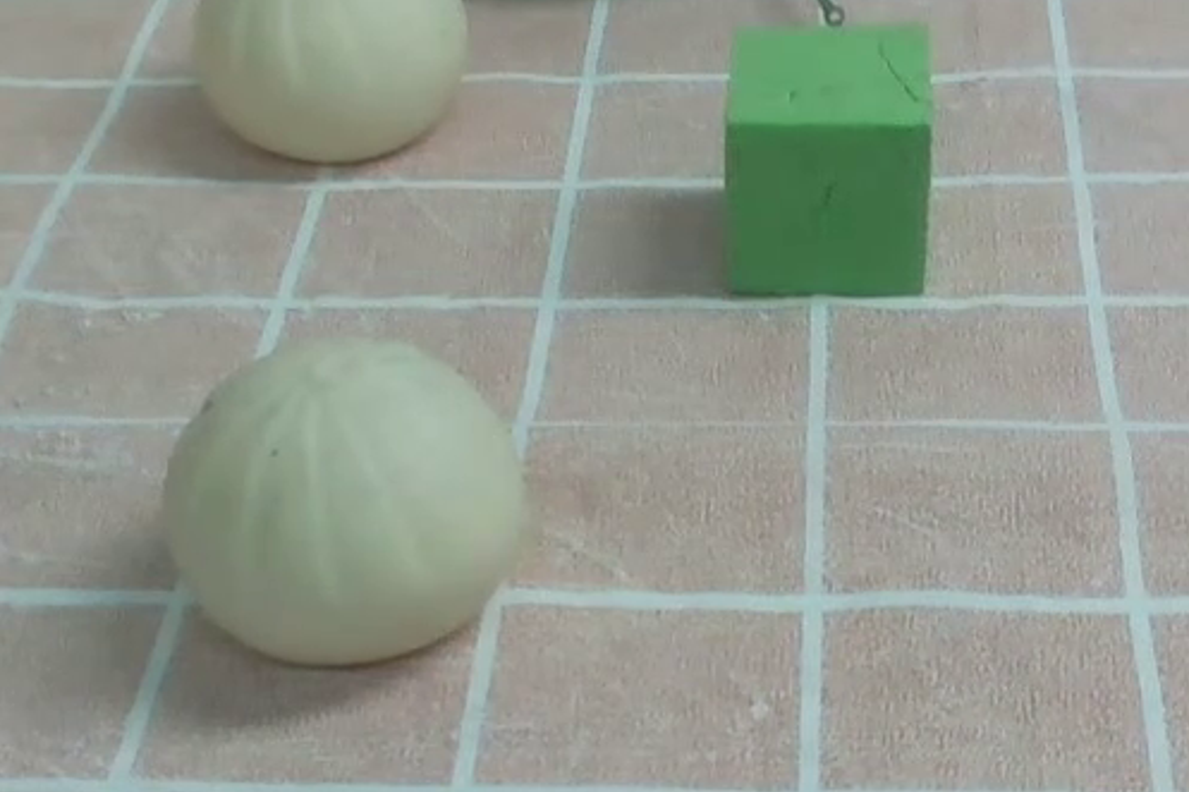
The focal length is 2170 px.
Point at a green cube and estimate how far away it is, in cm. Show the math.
Location: (833, 84)
Edge pixels: (828, 27), (828, 295)
Apparent span = 295 - 27 = 268 px
Physical span ≈ 4.9 cm
Depth = focal length × physical span / apparent span = 2170 × 4.9 / 268 = 39.7 cm
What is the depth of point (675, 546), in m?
0.349
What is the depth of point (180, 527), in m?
0.320
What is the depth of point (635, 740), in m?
0.317
